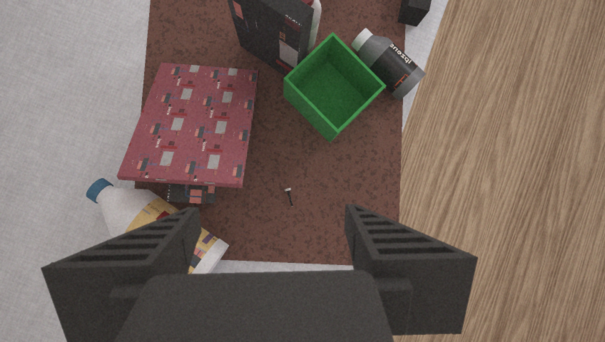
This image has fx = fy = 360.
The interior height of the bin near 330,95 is 8 cm.
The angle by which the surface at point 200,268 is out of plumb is 87°.
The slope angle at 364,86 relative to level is 90°.
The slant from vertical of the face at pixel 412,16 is 0°.
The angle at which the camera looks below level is 85°.
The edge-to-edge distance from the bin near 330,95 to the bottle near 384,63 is 2 cm.
